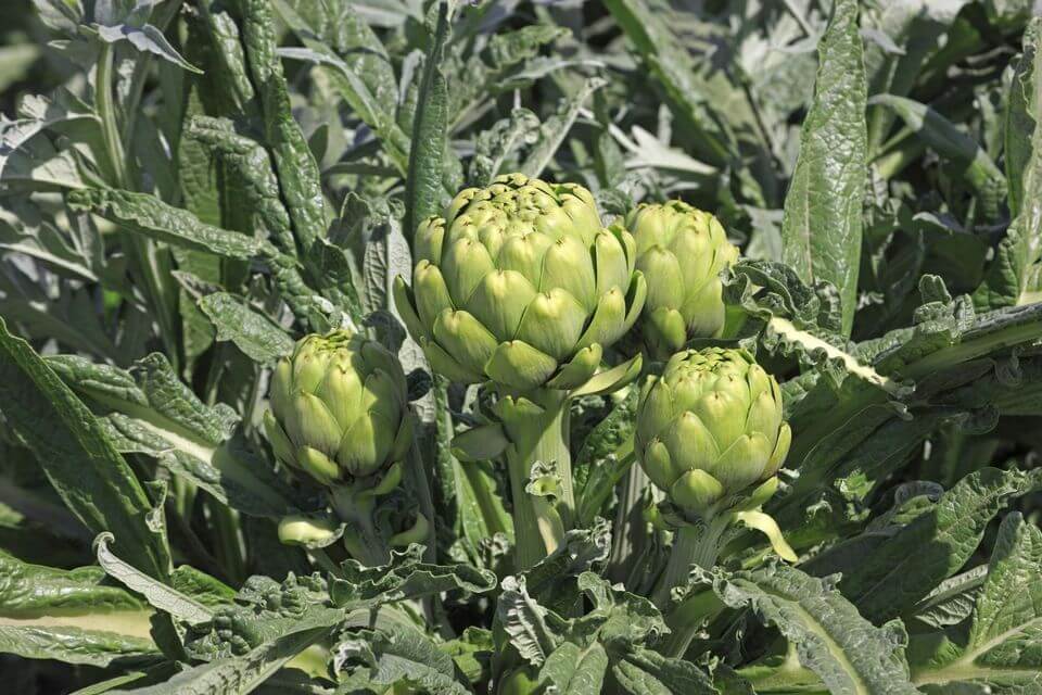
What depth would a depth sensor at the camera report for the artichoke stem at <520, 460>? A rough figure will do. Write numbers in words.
Eight hundred eighty-eight millimetres
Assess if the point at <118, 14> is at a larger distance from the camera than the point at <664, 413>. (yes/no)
Yes
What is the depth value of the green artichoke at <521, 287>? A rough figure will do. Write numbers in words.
Eight hundred millimetres
